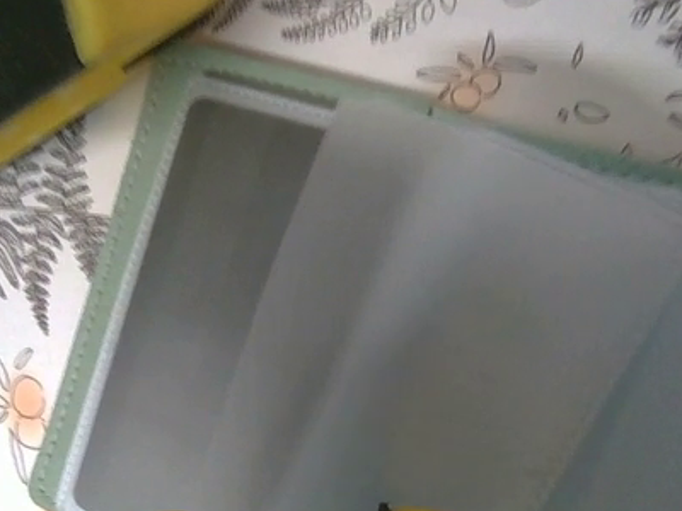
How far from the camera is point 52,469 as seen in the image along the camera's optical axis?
14.0 centimetres

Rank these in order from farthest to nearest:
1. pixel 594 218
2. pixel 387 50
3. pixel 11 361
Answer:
pixel 11 361, pixel 387 50, pixel 594 218

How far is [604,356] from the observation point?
0.103 metres

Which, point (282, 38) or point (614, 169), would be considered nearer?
point (614, 169)

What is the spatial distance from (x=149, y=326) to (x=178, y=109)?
45mm

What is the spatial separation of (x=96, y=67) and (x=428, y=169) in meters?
0.055

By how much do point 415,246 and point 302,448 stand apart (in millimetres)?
40

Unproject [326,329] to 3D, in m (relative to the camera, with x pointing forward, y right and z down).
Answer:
(0.116, -0.003, 0.013)

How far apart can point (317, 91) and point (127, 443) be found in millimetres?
80

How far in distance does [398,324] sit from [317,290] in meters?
0.016

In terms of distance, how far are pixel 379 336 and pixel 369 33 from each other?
0.057m

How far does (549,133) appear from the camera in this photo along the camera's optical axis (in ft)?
0.376

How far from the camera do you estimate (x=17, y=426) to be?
152 millimetres

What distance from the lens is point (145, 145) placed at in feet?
0.462

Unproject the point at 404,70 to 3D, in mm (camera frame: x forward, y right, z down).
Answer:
(124, 11, -33)

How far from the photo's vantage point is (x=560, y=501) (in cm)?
10.3

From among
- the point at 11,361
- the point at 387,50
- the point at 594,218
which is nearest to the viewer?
the point at 594,218

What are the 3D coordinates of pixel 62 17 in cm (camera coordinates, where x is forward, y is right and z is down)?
(8.8, -3.8, -3.2)

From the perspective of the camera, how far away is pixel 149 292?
136 millimetres

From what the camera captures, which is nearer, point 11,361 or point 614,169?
point 614,169

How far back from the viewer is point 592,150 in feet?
0.368

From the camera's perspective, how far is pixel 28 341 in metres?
0.152

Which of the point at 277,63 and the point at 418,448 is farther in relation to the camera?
the point at 277,63
